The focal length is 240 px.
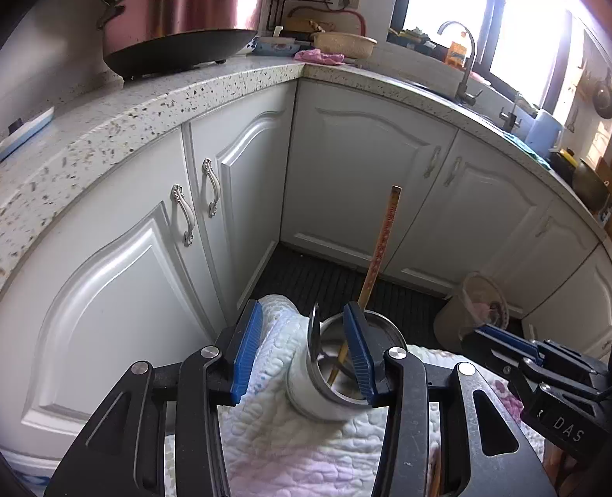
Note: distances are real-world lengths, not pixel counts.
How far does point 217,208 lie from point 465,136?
0.640 metres

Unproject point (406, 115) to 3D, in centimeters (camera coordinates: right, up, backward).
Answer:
(26.5, 34.7, -52.2)

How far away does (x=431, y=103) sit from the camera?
1.490 ft

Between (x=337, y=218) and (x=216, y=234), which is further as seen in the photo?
(x=337, y=218)

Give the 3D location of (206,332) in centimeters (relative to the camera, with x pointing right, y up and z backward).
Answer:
(-23.8, -20.1, -51.4)

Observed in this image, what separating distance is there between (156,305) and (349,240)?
731 millimetres

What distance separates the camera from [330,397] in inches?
6.06

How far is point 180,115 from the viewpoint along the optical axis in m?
0.198

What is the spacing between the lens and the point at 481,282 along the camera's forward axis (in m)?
0.786

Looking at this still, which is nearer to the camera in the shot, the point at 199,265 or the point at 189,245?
the point at 189,245

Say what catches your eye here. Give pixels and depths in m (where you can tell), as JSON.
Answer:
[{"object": "white cabinet doors", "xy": [367, 172], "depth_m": 0.683}, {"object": "wooden chopstick", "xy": [379, 253]}, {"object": "white quilted cloth", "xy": [305, 456], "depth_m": 0.194}, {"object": "spoon", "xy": [314, 328]}, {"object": "metal cup", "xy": [310, 390], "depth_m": 0.170}]

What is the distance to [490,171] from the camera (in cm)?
52.8

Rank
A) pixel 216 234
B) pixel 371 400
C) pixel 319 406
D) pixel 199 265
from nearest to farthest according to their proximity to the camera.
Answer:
pixel 371 400 → pixel 319 406 → pixel 199 265 → pixel 216 234

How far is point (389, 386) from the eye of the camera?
0.211ft

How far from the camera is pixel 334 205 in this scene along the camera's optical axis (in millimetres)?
811

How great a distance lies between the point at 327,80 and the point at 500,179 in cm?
57.3

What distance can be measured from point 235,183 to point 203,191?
113 millimetres

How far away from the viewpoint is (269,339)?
0.292 metres
